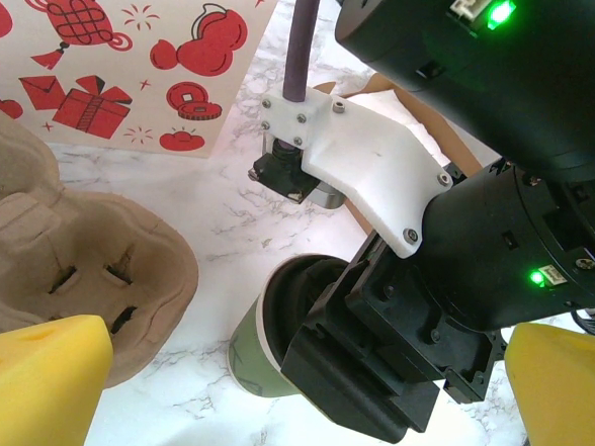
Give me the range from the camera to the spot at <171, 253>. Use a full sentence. The distance between the lens and the spot at <171, 253> is 26.6 cm.
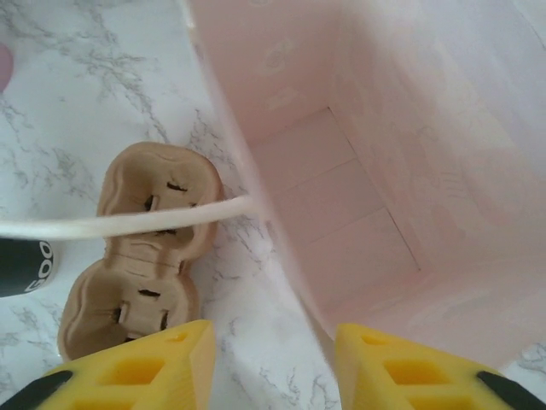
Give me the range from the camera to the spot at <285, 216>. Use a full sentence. The distance between the lens and the spot at <285, 216> is 37.2 cm.
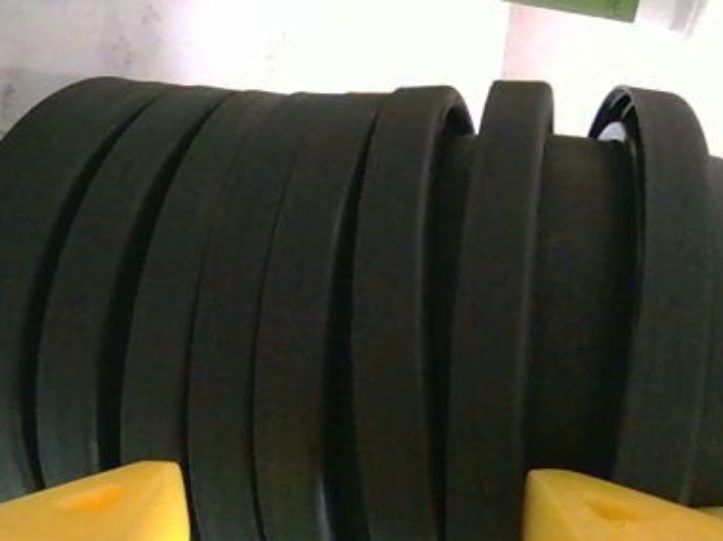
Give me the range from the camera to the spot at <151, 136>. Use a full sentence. The distance between the lens and the spot at <151, 136> is 11.3 cm.
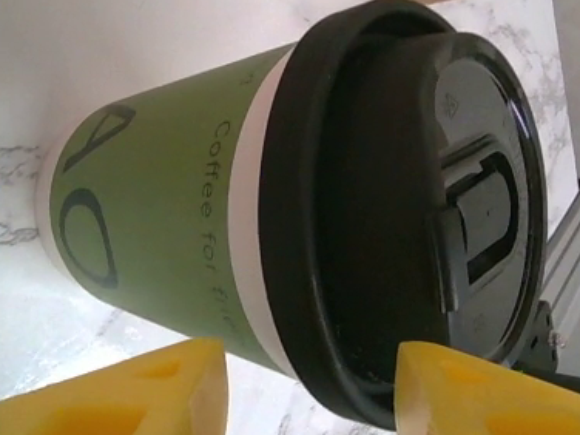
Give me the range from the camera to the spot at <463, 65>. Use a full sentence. The distance between the lens and the spot at <463, 65> is 11.0 cm.
